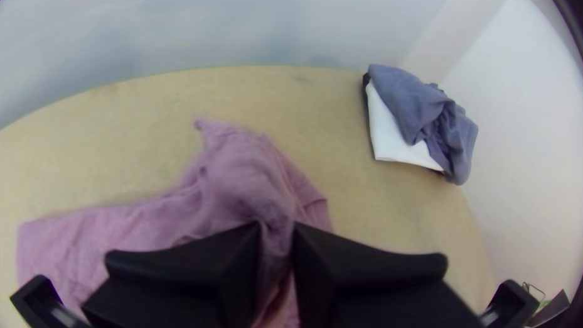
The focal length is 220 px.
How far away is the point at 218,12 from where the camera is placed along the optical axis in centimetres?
24.8

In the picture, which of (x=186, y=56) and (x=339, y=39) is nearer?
(x=186, y=56)

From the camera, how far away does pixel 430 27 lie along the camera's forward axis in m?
0.574

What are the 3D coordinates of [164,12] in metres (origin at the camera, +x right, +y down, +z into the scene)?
(-0.162, -0.204, 0.197)

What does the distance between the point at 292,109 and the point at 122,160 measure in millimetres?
225

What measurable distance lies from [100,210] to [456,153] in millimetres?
453

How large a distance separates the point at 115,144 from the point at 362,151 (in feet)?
1.041

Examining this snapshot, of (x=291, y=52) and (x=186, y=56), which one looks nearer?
(x=186, y=56)

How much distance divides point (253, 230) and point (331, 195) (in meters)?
0.169

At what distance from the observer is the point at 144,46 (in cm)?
21.8

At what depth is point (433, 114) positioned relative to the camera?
257mm

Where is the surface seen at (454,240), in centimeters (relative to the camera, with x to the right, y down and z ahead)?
(30.8, 13.8, 30.2)

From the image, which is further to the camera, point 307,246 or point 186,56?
point 186,56

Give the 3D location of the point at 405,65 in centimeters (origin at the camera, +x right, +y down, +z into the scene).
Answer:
(47.6, -40.6, 74.3)

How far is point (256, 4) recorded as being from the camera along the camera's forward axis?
269 millimetres

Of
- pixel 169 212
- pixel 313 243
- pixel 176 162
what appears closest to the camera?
pixel 313 243

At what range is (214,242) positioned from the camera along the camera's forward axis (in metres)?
0.065

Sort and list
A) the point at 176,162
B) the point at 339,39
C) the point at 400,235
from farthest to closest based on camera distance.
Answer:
the point at 339,39 > the point at 400,235 > the point at 176,162

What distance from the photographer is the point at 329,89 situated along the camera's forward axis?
0.368 metres

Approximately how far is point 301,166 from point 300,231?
0.161 meters

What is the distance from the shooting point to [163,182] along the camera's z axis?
0.173 meters

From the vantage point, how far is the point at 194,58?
0.963ft

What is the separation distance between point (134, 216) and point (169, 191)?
4.1cm
